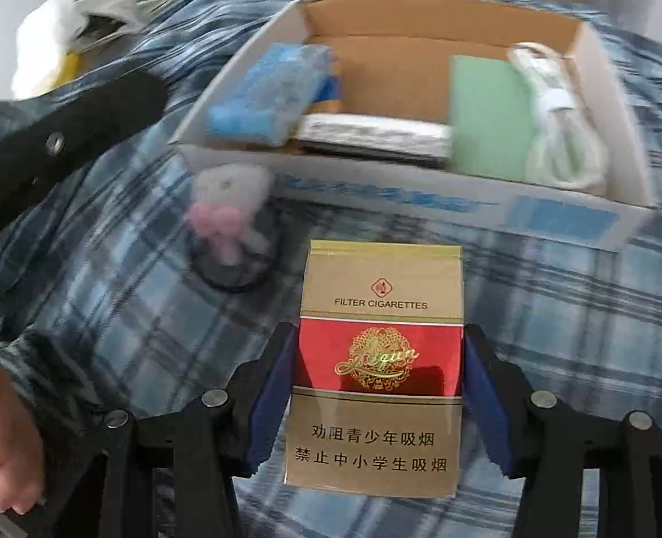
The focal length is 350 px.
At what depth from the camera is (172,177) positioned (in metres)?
0.22

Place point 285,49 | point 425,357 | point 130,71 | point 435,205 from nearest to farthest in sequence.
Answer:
point 425,357
point 435,205
point 285,49
point 130,71

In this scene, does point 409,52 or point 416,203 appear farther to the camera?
point 409,52

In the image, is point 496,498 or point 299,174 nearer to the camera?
point 496,498

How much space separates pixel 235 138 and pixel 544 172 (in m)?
0.15

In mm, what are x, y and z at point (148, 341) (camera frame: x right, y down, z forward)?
(-100, 41, 171)

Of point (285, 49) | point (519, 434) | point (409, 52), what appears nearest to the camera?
point (519, 434)

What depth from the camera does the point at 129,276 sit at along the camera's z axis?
19.0 cm

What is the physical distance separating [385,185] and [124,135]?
104 millimetres

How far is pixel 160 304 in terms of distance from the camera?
18.0 cm

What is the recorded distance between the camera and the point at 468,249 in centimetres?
15.3

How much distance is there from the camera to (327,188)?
0.16 m

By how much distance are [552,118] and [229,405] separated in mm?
172

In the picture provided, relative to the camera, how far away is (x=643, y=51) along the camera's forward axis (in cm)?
16.5

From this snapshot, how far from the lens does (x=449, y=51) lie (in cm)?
21.7

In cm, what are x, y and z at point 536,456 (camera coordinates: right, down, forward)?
(4.3, 4.3, 5.9)

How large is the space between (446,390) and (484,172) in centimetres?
9.5

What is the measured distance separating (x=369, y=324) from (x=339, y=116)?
8.7 centimetres

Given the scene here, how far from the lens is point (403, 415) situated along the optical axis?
10.0cm

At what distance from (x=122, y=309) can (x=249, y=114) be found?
0.13 metres

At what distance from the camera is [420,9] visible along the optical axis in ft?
0.69

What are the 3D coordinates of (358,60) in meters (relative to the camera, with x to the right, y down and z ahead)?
(0.017, -0.157, 0.231)

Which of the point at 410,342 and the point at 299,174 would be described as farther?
the point at 299,174
